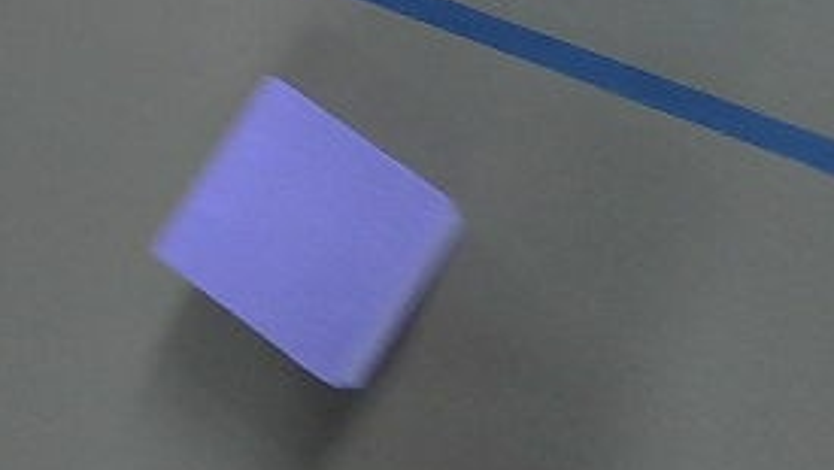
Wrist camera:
Query: How wide is the purple block, for grasping purposes? Tell me briefly.
Result: Around 70 mm, I'd say.
Query: Estimate the camera's range to the purple block. Tell me briefly.
Result: It's 389 mm away.
